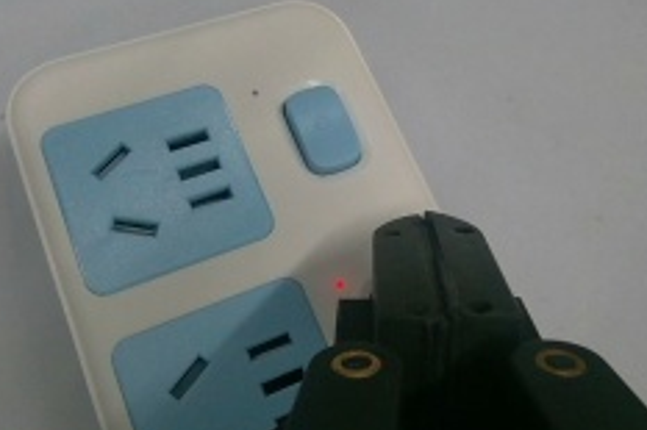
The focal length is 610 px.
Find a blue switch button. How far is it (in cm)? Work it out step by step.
Location: (323, 134)
Endpoints: (302, 90), (342, 170)
Apparent size = √((342 - 302)² + (170 - 90)²) = 89 px
Real size ≈ 1.8 cm
Depth = focal length · real size / apparent size = 610 · 1.8 / 89 = 12.3 cm
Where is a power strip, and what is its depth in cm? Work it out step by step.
Location: (217, 165)
Endpoints: (55, 283), (418, 168)
Apparent size = √((418 - 55)² + (283 - 168)²) = 381 px
Real size ≈ 7.1 cm
Depth = focal length · real size / apparent size = 610 · 7.1 / 381 = 11.4 cm
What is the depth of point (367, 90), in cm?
12.8
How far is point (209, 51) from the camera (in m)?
0.123
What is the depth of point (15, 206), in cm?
13.5
